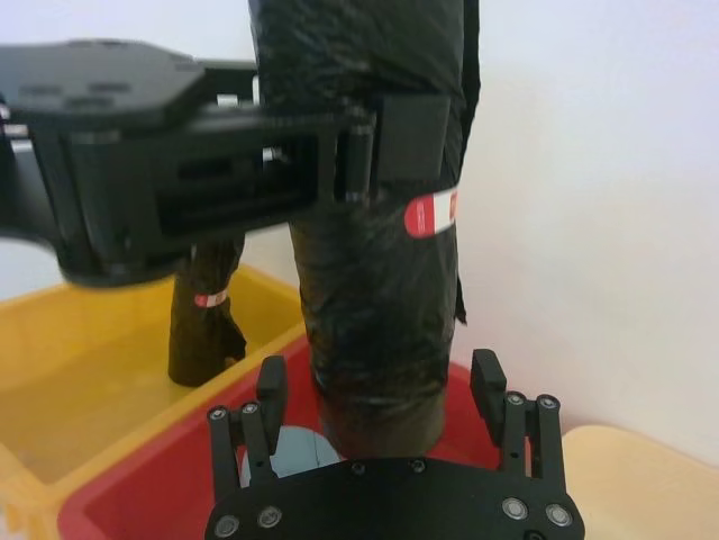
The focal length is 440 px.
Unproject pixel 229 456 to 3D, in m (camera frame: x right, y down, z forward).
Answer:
(-0.035, 0.049, 0.116)

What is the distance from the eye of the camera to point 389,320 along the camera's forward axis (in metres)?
0.117

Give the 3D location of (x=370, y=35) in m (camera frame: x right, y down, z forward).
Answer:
(0.002, -0.044, 0.083)

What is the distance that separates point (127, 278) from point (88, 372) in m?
0.346

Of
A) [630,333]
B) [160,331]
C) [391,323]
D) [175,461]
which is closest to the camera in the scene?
[391,323]

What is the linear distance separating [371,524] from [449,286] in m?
0.063

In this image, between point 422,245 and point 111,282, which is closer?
point 111,282

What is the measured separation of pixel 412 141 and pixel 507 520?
0.260ft

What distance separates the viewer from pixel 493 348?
0.334 meters

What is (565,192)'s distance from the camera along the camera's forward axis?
10.91 inches

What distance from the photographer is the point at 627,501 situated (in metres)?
0.301

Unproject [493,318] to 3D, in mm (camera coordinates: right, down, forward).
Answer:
(98, 36, 327)

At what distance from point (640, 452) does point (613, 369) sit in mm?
57

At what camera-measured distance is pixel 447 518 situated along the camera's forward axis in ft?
0.285

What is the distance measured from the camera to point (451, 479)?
95mm

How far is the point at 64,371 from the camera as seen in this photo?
34.9 cm

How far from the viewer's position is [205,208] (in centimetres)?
8.1

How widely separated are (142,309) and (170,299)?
0.094 feet

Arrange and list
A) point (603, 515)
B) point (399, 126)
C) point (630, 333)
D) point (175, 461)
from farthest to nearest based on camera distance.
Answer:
point (603, 515) > point (630, 333) > point (175, 461) > point (399, 126)

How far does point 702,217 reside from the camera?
0.247 meters

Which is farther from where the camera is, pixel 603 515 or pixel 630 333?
pixel 603 515

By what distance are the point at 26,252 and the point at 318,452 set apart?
1.488 feet
